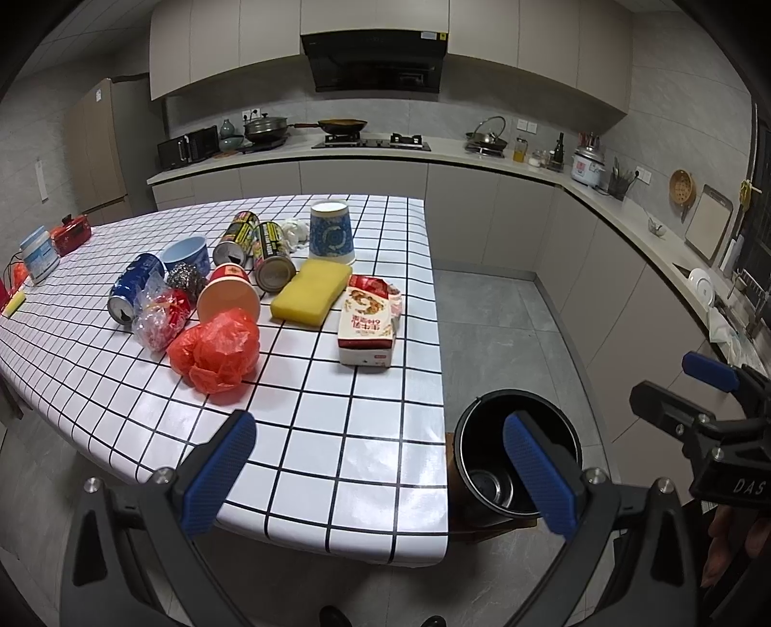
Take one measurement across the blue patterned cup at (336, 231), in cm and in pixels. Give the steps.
Physical size ≈ 5.7 cm
Opposite edges: (310, 231), (352, 231)
Size in pixels = 352 - 310 = 42 px
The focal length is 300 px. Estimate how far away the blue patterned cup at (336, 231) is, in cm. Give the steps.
Depth = focal length · physical size / size in pixels = 300 · 5.7 / 42 = 40.7 cm
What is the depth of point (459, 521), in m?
0.512
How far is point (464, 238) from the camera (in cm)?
180.1
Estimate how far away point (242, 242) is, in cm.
38.7
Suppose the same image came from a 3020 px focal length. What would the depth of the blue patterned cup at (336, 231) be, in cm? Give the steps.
Depth = focal length · physical size / size in pixels = 3020 · 5.7 / 42 = 409.9 cm
